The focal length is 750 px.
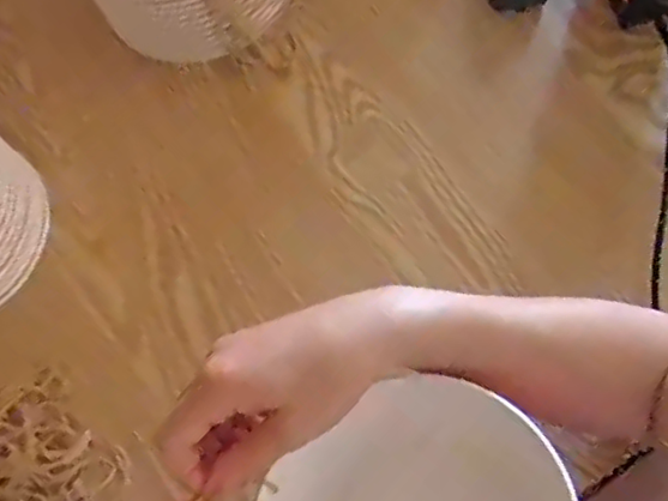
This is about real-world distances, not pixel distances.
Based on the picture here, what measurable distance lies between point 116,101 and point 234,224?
0.154 m

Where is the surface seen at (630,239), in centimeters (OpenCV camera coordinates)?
(21.6, -0.9, 52.7)

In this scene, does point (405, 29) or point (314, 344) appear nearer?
point (314, 344)

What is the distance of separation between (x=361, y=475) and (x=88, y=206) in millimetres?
305

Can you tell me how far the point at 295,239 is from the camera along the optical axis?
578mm

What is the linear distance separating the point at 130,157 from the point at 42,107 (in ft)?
0.301

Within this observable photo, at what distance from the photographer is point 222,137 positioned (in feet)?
2.027

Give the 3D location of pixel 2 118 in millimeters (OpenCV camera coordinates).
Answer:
(-265, -107, 654)

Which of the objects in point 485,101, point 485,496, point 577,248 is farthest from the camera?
point 485,101

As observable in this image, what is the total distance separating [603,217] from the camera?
0.540m

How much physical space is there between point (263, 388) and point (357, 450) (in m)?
0.152

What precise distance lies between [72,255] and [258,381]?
30.6cm

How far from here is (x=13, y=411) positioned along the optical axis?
54.5cm

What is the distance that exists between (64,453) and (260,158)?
0.254m

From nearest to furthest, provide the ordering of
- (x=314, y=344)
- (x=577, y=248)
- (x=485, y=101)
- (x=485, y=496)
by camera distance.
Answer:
(x=314, y=344) < (x=485, y=496) < (x=577, y=248) < (x=485, y=101)

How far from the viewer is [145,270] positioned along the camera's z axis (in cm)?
58.5

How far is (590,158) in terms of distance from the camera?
56.3 centimetres

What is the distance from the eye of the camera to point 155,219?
600 mm

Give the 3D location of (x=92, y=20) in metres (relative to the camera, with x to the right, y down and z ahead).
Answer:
(-0.202, -0.195, 0.679)

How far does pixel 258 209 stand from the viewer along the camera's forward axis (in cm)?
59.0

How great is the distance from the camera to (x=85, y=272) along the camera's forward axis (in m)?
0.594

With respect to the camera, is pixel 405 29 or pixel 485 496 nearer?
pixel 485 496
